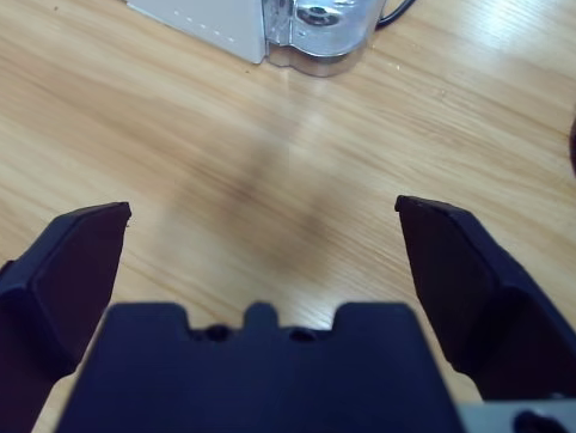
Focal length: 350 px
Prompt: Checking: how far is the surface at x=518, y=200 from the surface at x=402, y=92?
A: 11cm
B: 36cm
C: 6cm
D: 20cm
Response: A: 11cm

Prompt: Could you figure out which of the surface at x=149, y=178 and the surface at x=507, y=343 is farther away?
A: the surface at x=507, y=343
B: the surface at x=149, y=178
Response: B: the surface at x=149, y=178

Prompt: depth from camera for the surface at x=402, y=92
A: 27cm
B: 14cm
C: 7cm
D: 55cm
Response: A: 27cm

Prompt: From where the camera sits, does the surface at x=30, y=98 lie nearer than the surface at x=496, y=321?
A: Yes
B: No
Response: B: No

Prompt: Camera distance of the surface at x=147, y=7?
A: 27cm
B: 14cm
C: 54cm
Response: A: 27cm

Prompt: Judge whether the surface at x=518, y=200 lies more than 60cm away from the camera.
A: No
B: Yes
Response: A: No

